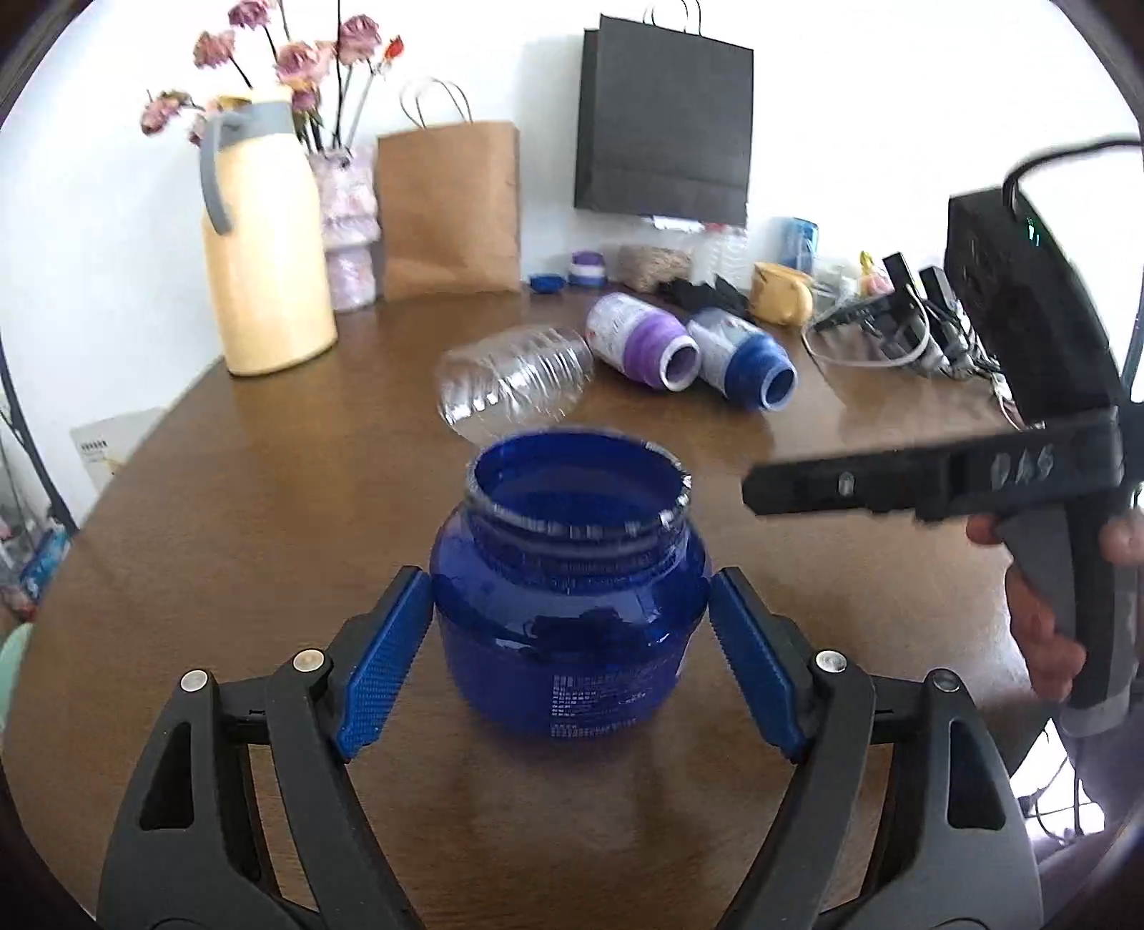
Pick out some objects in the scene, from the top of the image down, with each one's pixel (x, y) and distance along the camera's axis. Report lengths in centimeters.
black paper bag: [666, 124]; 47.3 cm
pink vase: [344, 179]; 43.5 cm
brown paper bag: [448, 195]; 52.1 cm
blue can: [799, 237]; 66.7 cm
clear plastic jar: [722, 251]; 67.5 cm
yellow thermos jug: [266, 263]; 32.0 cm
blue bottle cap: [540, 284]; 59.8 cm
purple and white bottle: [645, 342]; 31.9 cm
clear plastic jar: [501, 385]; 23.9 cm

